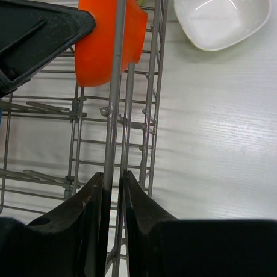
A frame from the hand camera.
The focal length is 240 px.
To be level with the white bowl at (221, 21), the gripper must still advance 255 mm.
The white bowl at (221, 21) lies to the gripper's right.
